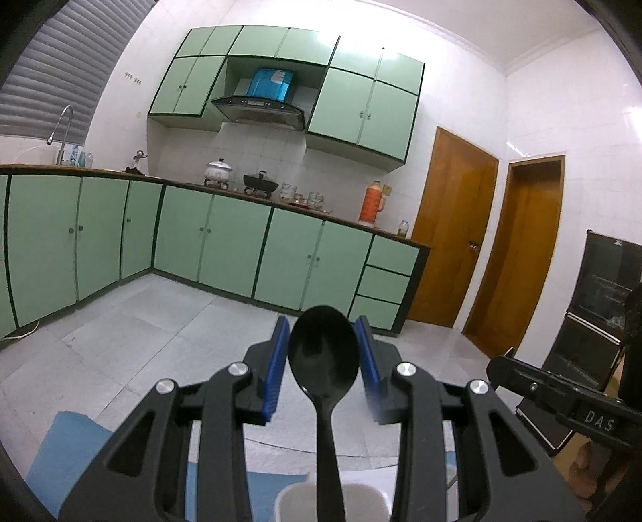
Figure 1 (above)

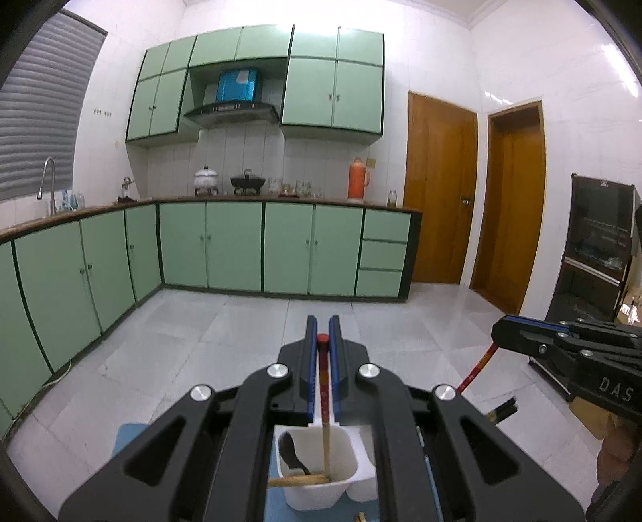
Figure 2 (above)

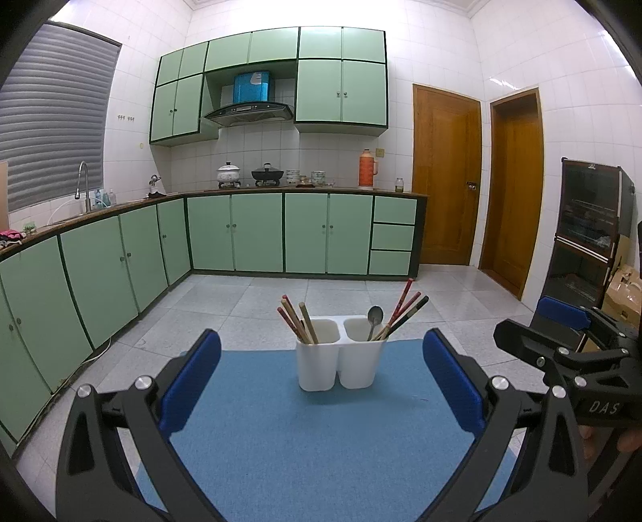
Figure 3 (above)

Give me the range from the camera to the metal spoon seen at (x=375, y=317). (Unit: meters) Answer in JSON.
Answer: {"value_m": 0.42}
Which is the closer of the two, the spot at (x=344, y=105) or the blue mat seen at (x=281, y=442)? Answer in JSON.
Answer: {"value": "blue mat seen at (x=281, y=442)"}
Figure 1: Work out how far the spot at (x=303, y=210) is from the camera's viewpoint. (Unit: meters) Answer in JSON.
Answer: {"value_m": 1.69}
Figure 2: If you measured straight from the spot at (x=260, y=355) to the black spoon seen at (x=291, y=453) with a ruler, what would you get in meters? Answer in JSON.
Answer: {"value_m": 1.14}
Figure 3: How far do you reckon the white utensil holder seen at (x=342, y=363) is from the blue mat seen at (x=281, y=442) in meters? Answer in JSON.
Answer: {"value_m": 0.17}
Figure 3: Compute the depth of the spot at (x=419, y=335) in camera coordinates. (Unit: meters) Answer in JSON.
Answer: {"value_m": 1.41}
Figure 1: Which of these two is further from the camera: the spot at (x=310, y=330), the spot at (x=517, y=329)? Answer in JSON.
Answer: {"value": "spot at (x=517, y=329)"}
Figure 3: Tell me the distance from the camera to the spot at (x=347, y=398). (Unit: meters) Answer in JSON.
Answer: {"value_m": 0.39}
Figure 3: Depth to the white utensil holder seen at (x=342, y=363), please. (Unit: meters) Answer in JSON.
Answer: {"value_m": 0.40}
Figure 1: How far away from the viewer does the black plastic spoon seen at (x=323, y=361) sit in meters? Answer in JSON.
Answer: {"value_m": 0.10}
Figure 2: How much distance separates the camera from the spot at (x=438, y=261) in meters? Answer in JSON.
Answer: {"value_m": 2.55}
